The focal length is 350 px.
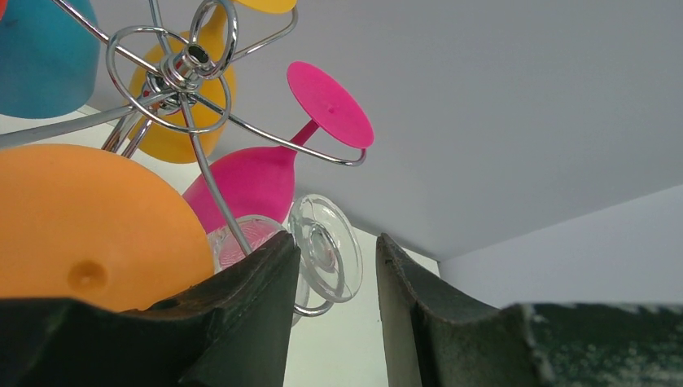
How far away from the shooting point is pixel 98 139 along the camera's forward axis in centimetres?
46.2

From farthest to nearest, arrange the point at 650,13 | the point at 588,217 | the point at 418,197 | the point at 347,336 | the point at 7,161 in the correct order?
the point at 588,217
the point at 418,197
the point at 347,336
the point at 650,13
the point at 7,161

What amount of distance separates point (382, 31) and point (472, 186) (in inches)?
16.27

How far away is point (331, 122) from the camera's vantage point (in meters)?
0.23

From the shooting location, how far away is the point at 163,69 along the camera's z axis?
6.11 inches

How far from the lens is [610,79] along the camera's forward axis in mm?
513

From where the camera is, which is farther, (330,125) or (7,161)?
(330,125)

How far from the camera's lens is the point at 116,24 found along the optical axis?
426 mm

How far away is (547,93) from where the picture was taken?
0.53m

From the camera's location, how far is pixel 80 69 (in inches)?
8.98

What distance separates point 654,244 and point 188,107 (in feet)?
3.15

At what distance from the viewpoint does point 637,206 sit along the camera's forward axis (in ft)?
2.60

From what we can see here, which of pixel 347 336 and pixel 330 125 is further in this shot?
pixel 347 336

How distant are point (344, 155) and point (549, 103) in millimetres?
335

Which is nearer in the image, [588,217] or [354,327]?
[354,327]

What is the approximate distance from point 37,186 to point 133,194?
2.3 cm

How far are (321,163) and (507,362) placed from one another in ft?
1.98

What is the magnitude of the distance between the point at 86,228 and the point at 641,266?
3.217ft

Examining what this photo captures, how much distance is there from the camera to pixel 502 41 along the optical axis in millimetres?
448

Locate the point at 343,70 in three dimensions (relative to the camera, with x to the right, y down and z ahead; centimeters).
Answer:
(0.2, -16.2, 46.7)

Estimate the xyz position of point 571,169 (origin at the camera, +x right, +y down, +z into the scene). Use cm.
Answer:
(46.0, -4.9, 69.4)

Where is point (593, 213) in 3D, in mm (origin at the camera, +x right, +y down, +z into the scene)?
(616, 48, 846)

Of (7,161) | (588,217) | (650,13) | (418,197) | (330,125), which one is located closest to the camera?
(7,161)
